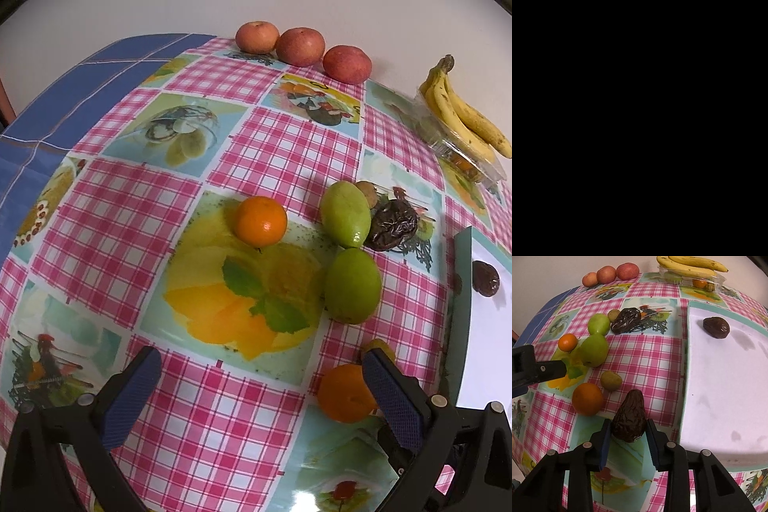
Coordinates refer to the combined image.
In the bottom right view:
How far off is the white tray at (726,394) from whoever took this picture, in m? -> 0.105 meters.
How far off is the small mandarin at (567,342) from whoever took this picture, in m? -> 0.169 meters.
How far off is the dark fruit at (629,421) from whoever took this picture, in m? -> 0.100 meters.
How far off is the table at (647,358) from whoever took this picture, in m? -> 0.148 meters.
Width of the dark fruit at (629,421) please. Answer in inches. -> 1.1 inches.
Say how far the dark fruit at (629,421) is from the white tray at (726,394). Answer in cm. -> 11.7 centimeters.
